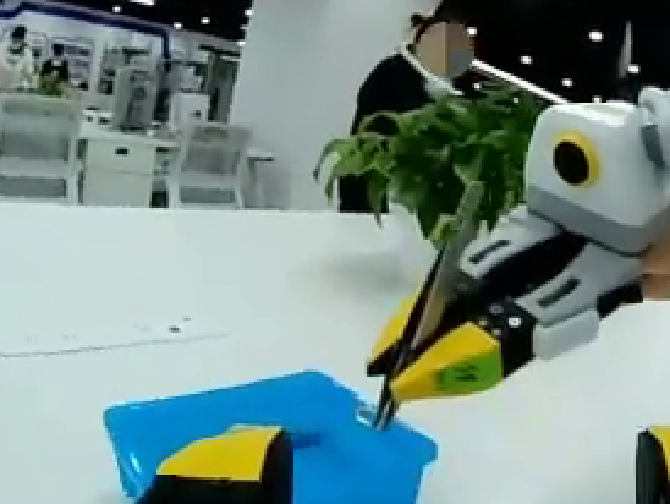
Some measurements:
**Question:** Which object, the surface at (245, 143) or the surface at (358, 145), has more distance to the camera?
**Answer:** the surface at (245, 143)

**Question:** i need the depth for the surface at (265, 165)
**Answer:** 3279 mm

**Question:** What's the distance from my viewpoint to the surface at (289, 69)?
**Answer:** 3346 mm

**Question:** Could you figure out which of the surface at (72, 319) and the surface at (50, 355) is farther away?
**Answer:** the surface at (72, 319)

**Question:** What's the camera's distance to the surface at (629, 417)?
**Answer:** 432 mm

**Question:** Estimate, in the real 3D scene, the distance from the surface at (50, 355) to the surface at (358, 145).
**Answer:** 553 mm

